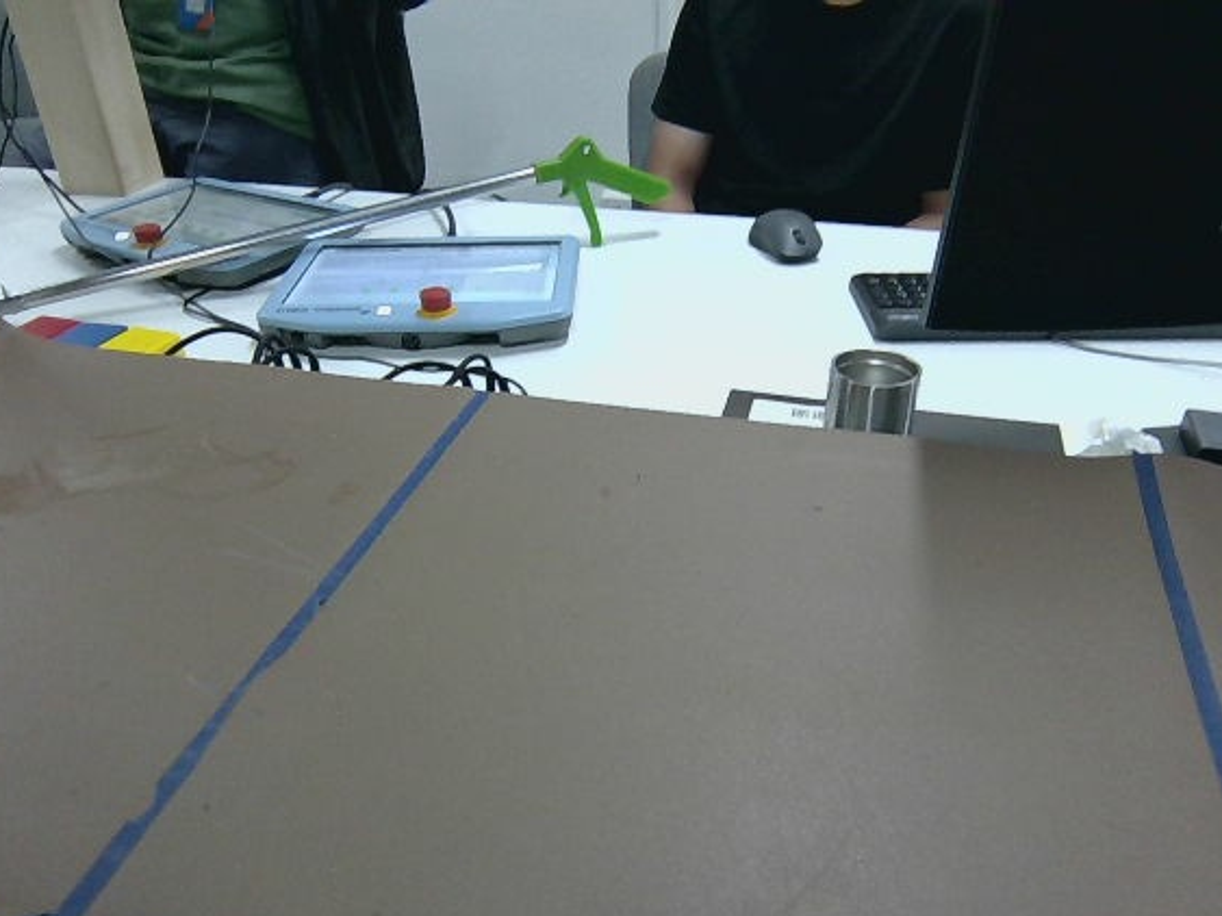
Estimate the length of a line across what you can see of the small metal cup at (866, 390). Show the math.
True span ~ 5.2 cm
Edges: (830, 386), (914, 396)
Apparent span = sqrt((914 - 830)**2 + (396 - 386)**2) = 85 px
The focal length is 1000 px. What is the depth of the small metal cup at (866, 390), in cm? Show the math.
Depth = focal length * true span / apparent span = 1000 * 5.2 / 85 = 61.2 cm
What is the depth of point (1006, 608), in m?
0.474
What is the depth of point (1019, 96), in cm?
55.8
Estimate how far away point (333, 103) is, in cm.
156.7
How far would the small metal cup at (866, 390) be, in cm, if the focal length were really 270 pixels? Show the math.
Depth = focal length * true span / apparent span = 270 * 5.2 / 85 = 16.5 cm
